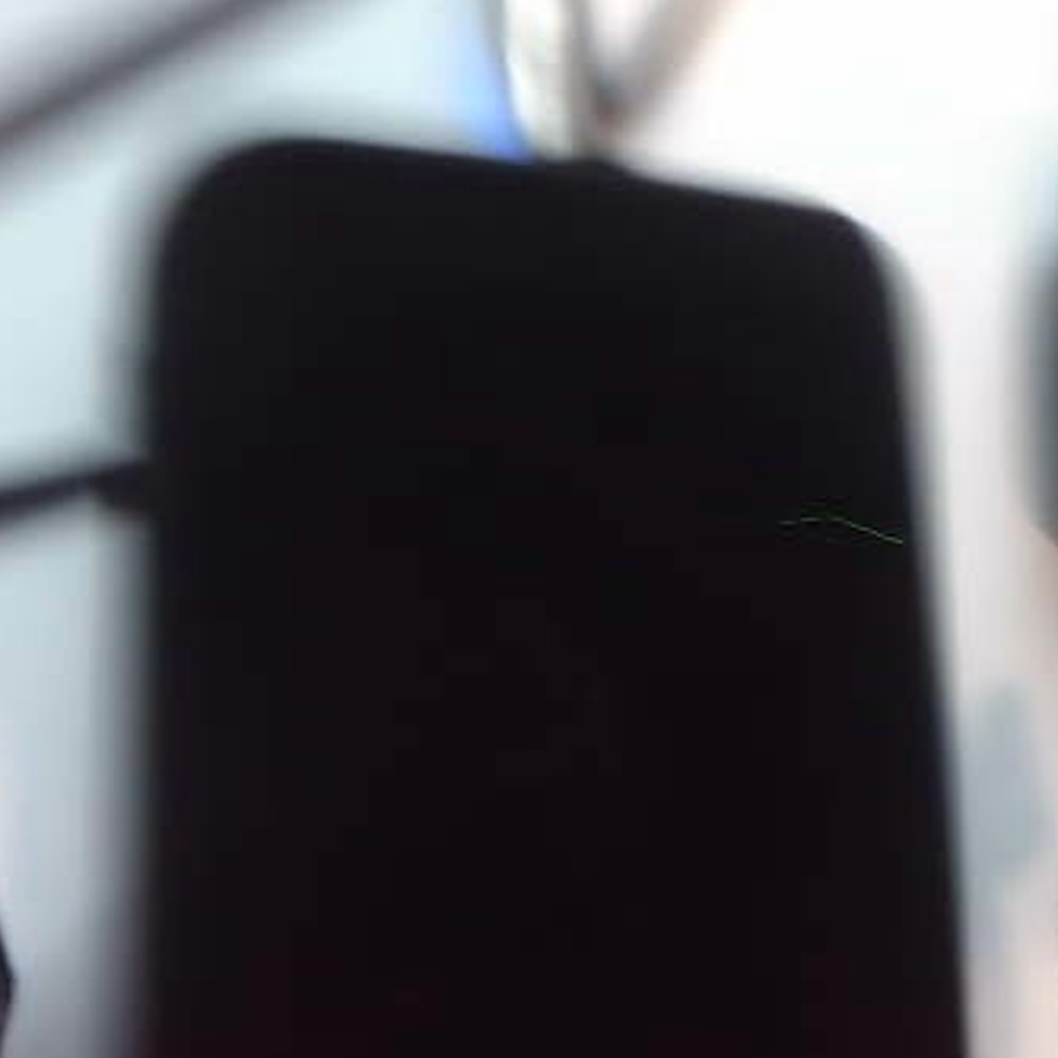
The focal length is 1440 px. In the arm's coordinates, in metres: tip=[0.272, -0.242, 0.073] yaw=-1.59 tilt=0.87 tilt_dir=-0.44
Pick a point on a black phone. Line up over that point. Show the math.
Black phone: pixel (544, 725)
Where the gripper would land: (388, 874)
Gap right in the picture ≈ 0.013 m
Gap up in the picture ≈ 0.012 m
Picture right, in the arm's axes = (cos(yaw), sin(yaw)) = (cos(-1.59), sin(-1.59)) = (-0.019, -1.000)
Picture up, in the arm's axes = (-sin(yaw), cos(yaw)) = (1.000, -0.019)
Move = gap right * picture right + gap up * picture up = 0.013 * (-0.019, -1.000) + 0.012 * (1.000, -0.019) = (0.012, -0.013) m
New position = tip + move = (0.272, -0.242) + (0.012, -0.013) = (0.284, -0.255) m
Length of the move = sqrt(0.012^2 + (-0.013)^2) = 0.018 m
Lined up to begin with (within 0.02 m)? 0.018 < 0.02, so yes
